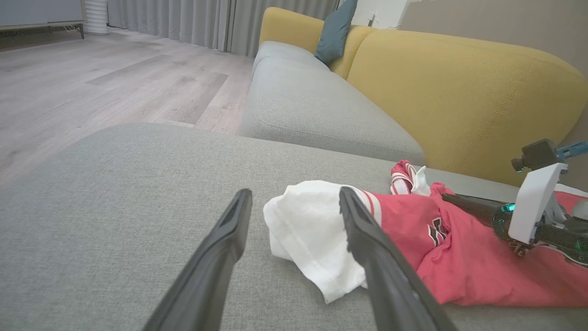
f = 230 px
Of the two, the red fabric @ (459,258) and the spot at (113,312), which is closest to the camera?
The spot at (113,312) is closer to the camera.

Need to know the nearer one: the white sleeve @ (312,229) or the teal pillow @ (335,29).
The white sleeve is the nearer one.

What's farther from the viewpoint: the spot at (537,124) or the spot at (196,156)?
The spot at (537,124) is farther.

Give the depth of the spot at (84,28) relative to the camera. Measure in meters.
It's about 2.223 m away.

Checking: how far is the spot at (189,181) from my camera right now in meters?
Close to 0.261 m.

the depth at the spot at (104,42) in meters?
It's about 2.104 m away.

